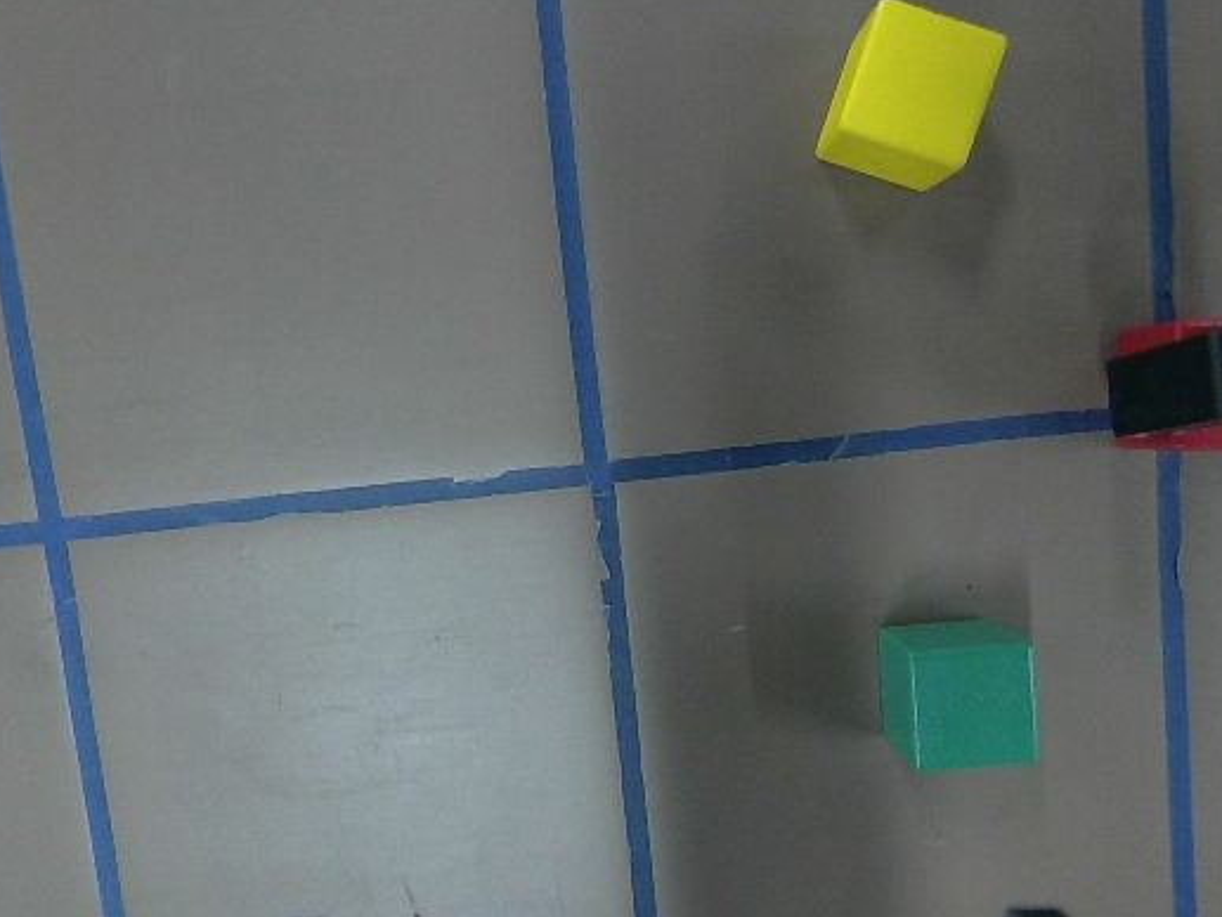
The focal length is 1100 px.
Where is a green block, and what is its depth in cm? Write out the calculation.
Position in the image: (958, 677)
Endpoints: (882, 699), (1033, 690)
Size in the image = sqrt((1033 - 882)^2 + (699 - 690)^2) = 151 px
True size ≈ 6.0 cm
Depth = focal length * true size / size in the image = 1100 * 6.0 / 151 = 43.7 cm
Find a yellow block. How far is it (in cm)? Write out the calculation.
Position in the image: (923, 67)
Endpoints: (841, 72), (982, 119)
Size in the image = sqrt((982 - 841)^2 + (119 - 72)^2) = 149 px
True size ≈ 5.5 cm
Depth = focal length * true size / size in the image = 1100 * 5.5 / 149 = 40.6 cm
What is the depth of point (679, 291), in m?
0.46
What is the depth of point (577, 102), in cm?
44.7
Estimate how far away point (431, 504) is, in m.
0.47
